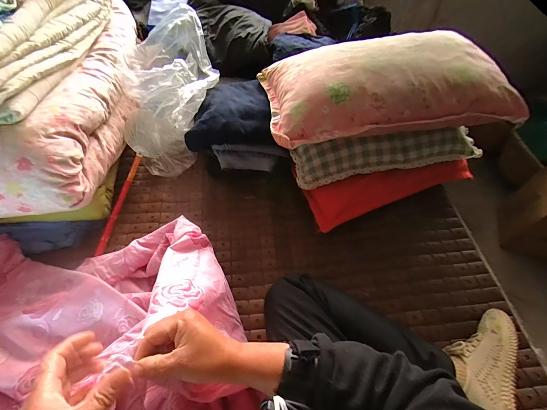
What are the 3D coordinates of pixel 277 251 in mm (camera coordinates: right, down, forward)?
(10, 117, 709)

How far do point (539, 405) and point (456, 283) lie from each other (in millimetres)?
242

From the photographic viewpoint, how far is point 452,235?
28.60 inches

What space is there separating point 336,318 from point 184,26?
89.5 cm

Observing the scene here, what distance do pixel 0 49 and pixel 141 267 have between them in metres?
0.476

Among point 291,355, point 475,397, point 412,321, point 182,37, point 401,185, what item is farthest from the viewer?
point 182,37

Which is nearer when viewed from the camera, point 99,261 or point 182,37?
point 99,261

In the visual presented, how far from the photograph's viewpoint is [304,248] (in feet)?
2.312

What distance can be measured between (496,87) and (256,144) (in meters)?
0.577

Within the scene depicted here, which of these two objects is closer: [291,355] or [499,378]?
[291,355]

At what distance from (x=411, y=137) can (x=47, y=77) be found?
834 mm

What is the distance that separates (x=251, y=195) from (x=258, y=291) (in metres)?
0.266

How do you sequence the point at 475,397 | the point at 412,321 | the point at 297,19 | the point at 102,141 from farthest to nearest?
the point at 297,19 > the point at 102,141 > the point at 412,321 > the point at 475,397

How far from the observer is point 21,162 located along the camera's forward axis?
49.6 cm

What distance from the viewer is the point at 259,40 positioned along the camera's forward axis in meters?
0.861

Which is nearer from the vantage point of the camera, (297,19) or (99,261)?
(99,261)

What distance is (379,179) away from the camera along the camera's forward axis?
29.49 inches

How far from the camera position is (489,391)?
18.61 inches

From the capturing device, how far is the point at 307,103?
1.928ft

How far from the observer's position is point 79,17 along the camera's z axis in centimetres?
72.9

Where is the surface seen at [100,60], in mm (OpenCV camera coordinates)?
(-473, -393, 767)

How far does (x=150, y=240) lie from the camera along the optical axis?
24.59 inches

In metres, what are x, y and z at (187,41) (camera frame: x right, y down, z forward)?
(-0.261, -0.497, 0.854)
